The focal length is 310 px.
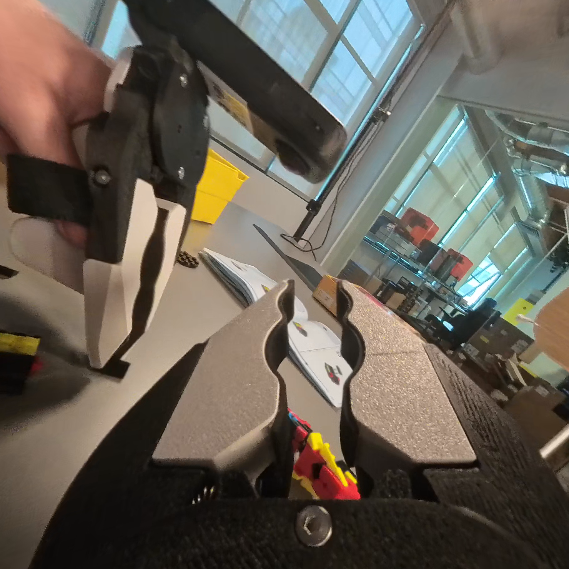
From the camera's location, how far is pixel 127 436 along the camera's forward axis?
7.0 cm

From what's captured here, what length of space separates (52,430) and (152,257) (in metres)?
0.10

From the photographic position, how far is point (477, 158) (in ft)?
15.13

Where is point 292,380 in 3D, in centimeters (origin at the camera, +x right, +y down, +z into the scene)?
(1.0, 9.0, 27.8)

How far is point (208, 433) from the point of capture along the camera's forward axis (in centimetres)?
6.9

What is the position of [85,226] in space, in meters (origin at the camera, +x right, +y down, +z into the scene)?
(-0.088, -0.025, 0.154)

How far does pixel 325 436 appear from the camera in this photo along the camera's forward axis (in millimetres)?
234

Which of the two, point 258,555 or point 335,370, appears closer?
point 258,555

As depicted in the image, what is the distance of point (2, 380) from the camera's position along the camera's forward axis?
144 mm

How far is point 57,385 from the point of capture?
6.46 inches

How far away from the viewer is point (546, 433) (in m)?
1.93

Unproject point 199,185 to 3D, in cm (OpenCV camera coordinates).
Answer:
(-12.0, -14.1, 48.9)

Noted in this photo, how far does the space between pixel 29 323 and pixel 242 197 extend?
322.3cm

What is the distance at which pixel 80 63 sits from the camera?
158 millimetres

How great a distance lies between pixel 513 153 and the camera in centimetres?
379.0

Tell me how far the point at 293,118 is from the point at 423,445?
152mm

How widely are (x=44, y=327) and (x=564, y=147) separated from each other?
4.31 m

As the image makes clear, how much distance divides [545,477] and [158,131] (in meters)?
0.18

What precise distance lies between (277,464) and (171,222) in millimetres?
155
